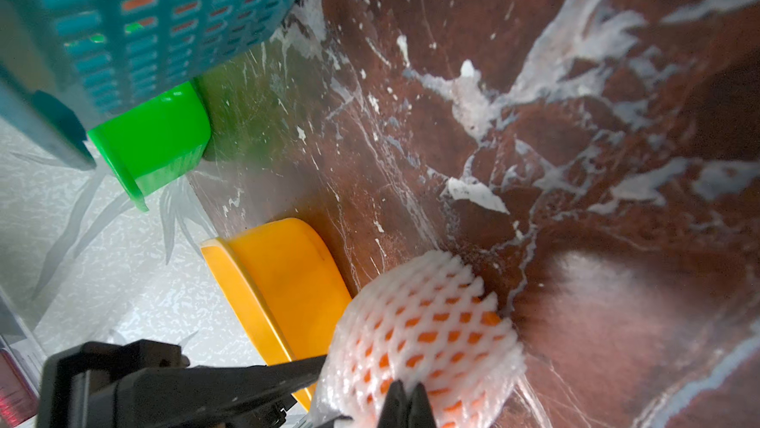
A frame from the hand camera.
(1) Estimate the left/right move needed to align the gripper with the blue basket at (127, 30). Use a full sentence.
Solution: The side offset from the fingertips to the blue basket works out to 7.6 centimeters to the left.
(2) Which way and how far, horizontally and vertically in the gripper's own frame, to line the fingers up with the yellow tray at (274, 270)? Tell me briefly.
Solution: Move 9.2 centimeters to the left and 2.7 centimeters down.
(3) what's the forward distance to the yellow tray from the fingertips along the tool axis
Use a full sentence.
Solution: Depth-wise, along the approach, the yellow tray lies in front of the fingers by 10.6 centimeters.
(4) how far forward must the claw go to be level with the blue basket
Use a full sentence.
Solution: The forward offset of the blue basket from the gripper's fingertips along the tool axis is 3.0 centimeters.
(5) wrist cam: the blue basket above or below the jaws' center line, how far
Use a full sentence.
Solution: The up/down offset of the blue basket from the tool axis, in the gripper's own frame, is 9.7 centimeters up.
